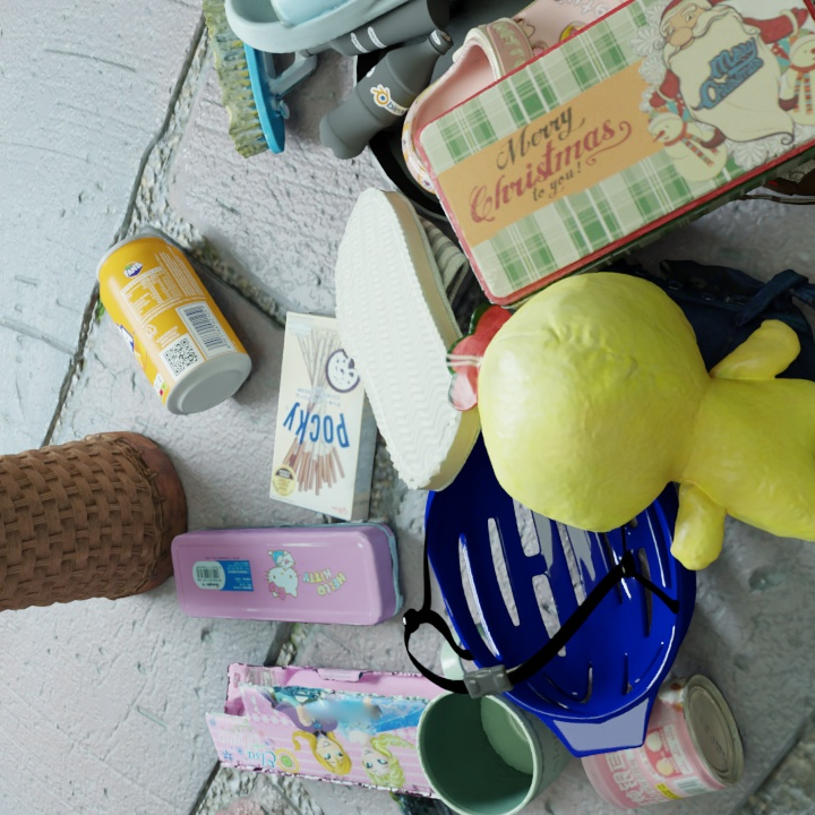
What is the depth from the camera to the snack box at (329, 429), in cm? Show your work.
Edges: (334, 318), (315, 512)
Actual size across the line of sight ≈ 14.9 cm
Size in pixels = √((334 − 315)² + (512 − 318)²) = 195 px
Focal length ≈ 1040 px
Depth = focal length × actual size ÷ size in pixels = 1040 × 14.9 ÷ 195 = 79.5 cm
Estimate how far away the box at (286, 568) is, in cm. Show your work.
Edges: (173, 574), (398, 574)
Actual size across the line of sight ≈ 17.9 cm
Size in pixels = 398 − 173 = 225 px
Depth = focal length × actual size ÷ size in pixels = 1040 × 17.9 ÷ 225 = 82.7 cm
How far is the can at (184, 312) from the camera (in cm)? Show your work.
Edges: (119, 243), (222, 402)
Actual size across the line of sight ≈ 15.6 cm
Size in pixels = √((222 − 119)² + (402 − 243)²) = 189 px
Depth = focal length × actual size ÷ size in pixels = 1040 × 15.6 ÷ 189 = 85.8 cm
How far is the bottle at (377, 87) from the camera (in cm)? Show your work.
Edges: (329, 148), (448, 35)
Actual size across the line of sight ≈ 11.1 cm
Size in pixels = √((448 − 329)² + (148 − 35)²) = 164 px
Depth = focal length × actual size ÷ size in pixels = 1040 × 11.1 ÷ 164 = 70.4 cm
